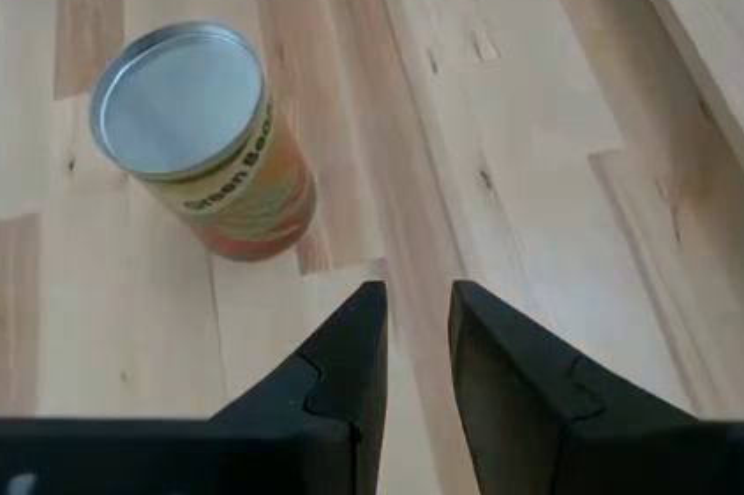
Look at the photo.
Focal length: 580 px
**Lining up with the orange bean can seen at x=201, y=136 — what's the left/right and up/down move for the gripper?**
0.070 meters left, then 0.009 meters up

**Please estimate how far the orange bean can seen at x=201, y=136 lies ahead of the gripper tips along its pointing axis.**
0.105 meters

